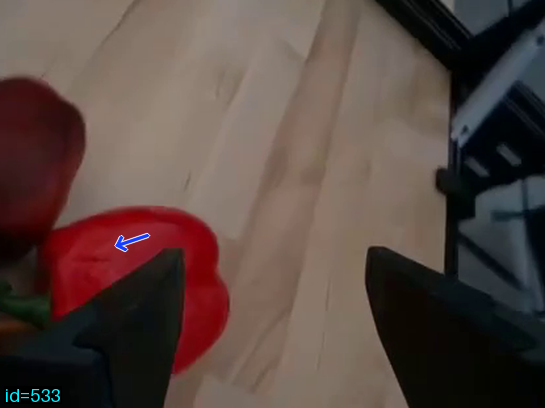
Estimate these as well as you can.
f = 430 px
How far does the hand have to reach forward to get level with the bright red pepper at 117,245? 1.7 in
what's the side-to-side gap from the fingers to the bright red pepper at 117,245 Left by 2.2 in
